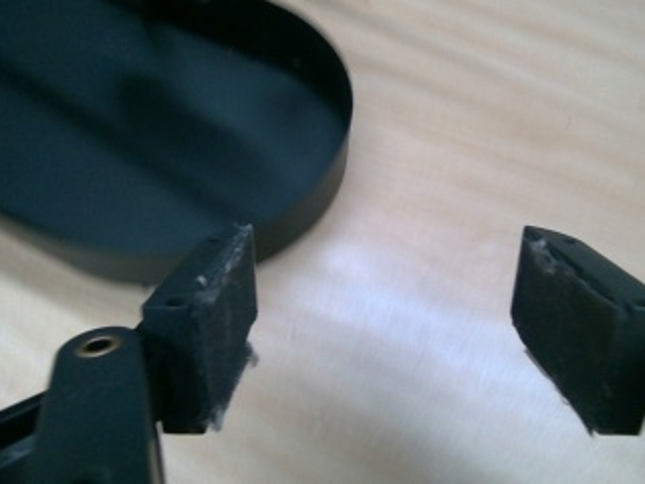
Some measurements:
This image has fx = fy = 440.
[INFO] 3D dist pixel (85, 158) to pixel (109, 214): 35 mm
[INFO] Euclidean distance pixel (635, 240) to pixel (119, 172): 235 mm
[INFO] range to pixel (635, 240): 191 mm
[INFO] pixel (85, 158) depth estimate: 202 mm
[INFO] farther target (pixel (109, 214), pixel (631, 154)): Pixel (631, 154)
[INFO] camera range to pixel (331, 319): 169 mm
